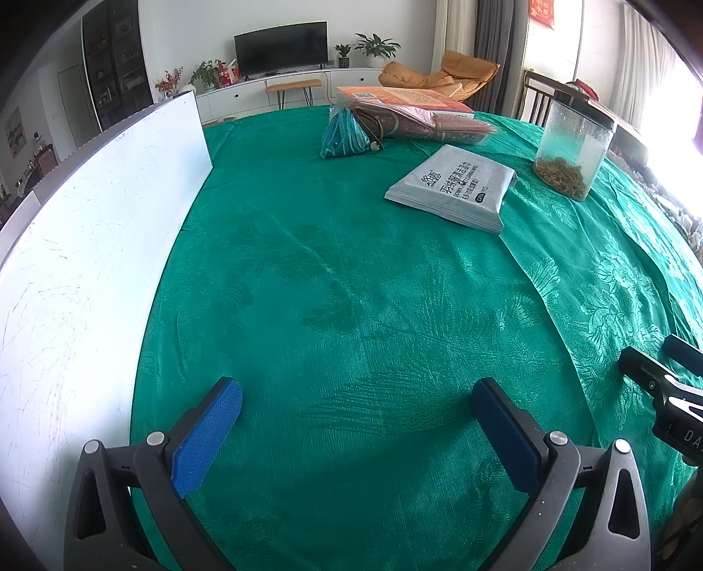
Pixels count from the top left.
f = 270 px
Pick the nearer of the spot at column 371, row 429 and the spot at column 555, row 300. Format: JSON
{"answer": "spot at column 371, row 429"}
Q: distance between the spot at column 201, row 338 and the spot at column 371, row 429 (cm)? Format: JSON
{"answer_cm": 9.6}
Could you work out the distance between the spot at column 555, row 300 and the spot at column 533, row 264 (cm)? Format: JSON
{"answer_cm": 3.1}
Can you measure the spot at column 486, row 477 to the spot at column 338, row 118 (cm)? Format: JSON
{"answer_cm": 29.2}
